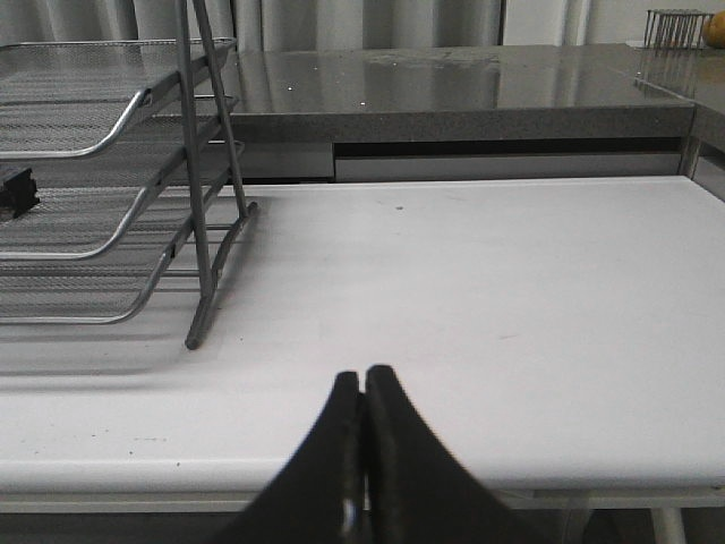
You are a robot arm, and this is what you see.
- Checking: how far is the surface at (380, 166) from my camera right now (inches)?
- 28.9 in
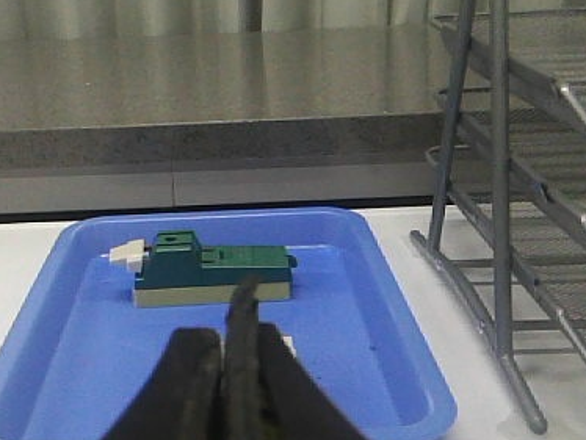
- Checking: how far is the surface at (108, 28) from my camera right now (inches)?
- 47.2 in
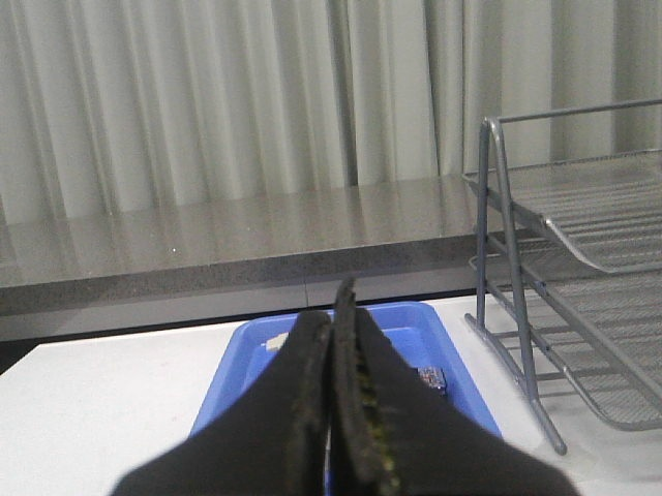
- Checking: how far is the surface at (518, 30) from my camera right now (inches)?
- 46.0 in
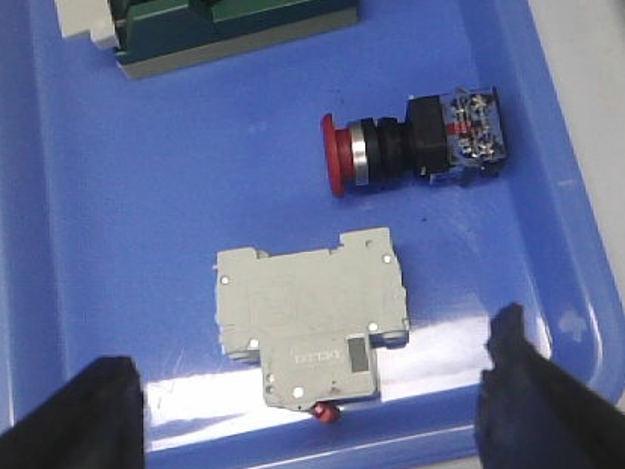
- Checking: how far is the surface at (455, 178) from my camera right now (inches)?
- 13.1 in
